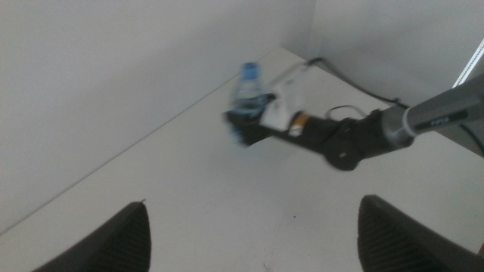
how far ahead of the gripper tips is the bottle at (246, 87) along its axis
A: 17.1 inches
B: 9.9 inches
A

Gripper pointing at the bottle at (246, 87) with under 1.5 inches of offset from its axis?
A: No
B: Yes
A

